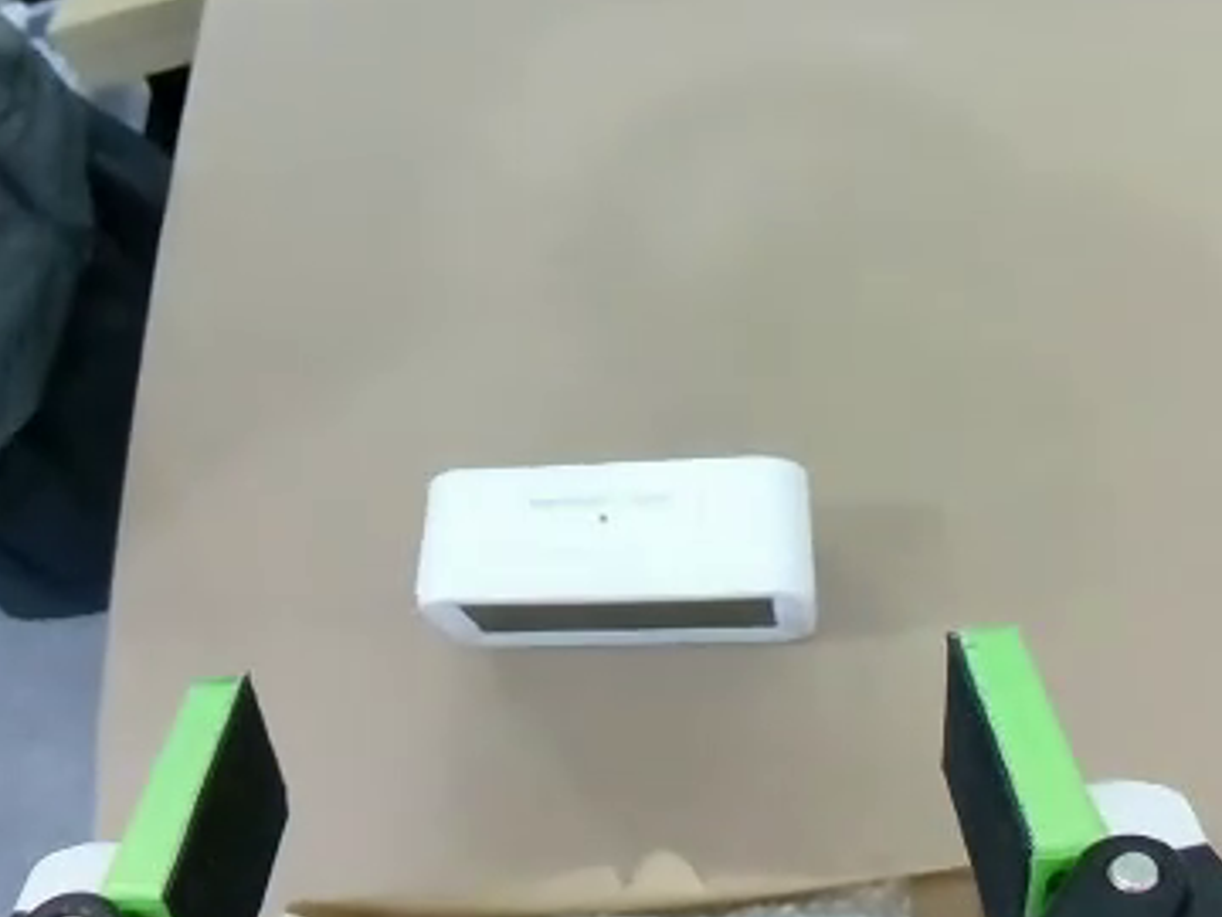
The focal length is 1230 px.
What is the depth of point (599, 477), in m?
0.413
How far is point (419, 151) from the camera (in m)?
0.577
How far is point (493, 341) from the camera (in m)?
0.526
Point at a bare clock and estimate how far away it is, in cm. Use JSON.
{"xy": [616, 551], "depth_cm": 40.0}
